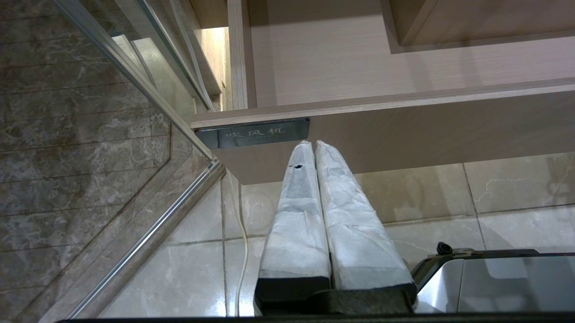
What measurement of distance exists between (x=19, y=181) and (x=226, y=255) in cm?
48.0

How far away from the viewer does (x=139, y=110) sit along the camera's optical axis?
0.69 m

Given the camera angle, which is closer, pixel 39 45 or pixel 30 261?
pixel 30 261

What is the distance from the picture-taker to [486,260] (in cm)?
41.4

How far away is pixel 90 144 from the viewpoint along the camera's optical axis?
0.67 m

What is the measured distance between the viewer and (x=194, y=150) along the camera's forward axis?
647 millimetres

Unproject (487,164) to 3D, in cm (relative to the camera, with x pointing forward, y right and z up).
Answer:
(68.8, 47.1, 0.1)

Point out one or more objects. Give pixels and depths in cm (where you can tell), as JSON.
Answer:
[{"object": "small dark label", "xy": [253, 133], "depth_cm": 26.3}, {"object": "thin white cord", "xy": [246, 252]}, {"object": "drawer", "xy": [404, 125], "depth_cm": 28.8}]

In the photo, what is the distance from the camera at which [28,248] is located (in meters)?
0.61

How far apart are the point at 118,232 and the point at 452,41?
2.388 feet

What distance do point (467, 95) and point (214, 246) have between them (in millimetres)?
538

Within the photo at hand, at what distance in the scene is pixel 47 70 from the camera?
2.382 feet

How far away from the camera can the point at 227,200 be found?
0.66 m

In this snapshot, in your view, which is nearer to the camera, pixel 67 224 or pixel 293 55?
pixel 293 55

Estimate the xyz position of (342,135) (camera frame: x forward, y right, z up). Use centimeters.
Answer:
(28.9, 5.5, 2.9)

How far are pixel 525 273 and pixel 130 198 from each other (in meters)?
0.71

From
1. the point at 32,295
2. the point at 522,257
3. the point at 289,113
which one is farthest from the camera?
the point at 32,295

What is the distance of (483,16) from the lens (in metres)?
0.45
